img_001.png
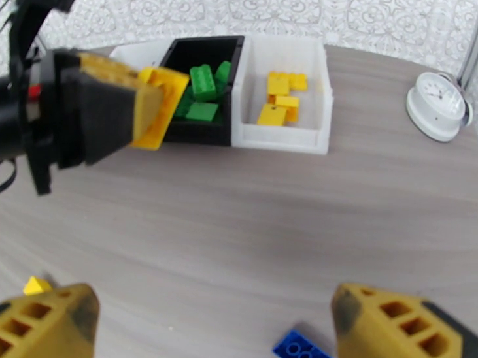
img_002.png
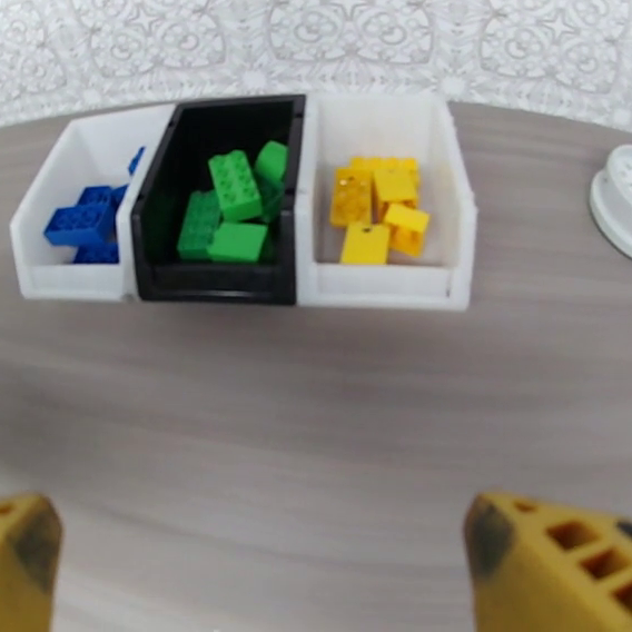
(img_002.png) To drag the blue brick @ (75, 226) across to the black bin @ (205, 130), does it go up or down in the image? Up
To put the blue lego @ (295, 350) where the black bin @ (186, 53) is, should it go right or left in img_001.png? Left
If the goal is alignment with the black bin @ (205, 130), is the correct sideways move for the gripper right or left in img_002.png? Left
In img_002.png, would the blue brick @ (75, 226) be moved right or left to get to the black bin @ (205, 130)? Right
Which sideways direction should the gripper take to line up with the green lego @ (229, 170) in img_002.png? Left
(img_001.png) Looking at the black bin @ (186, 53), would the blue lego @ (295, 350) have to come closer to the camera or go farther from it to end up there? Farther
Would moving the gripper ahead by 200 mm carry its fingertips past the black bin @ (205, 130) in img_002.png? No
